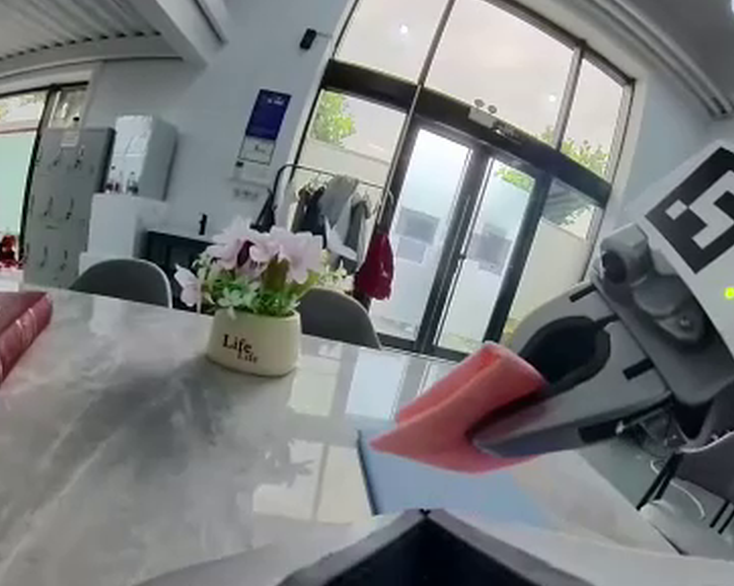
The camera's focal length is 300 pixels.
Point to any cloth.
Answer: x=455, y=410
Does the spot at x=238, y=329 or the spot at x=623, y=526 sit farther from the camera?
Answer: the spot at x=238, y=329
